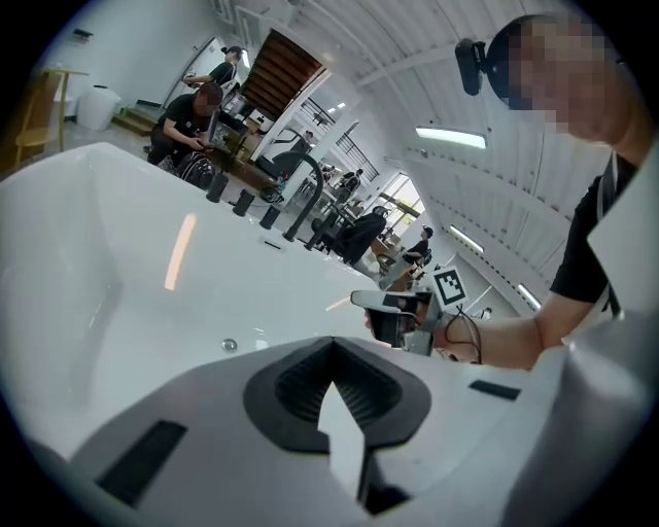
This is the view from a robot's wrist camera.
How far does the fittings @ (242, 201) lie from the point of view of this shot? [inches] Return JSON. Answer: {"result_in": 17.2}
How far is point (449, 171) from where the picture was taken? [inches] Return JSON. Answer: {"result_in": 86.0}
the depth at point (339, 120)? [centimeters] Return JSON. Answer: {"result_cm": 227.7}
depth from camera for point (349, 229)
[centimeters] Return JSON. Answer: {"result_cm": 181.9}
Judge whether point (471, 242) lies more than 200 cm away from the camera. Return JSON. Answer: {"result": true}
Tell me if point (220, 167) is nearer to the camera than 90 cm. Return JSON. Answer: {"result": false}
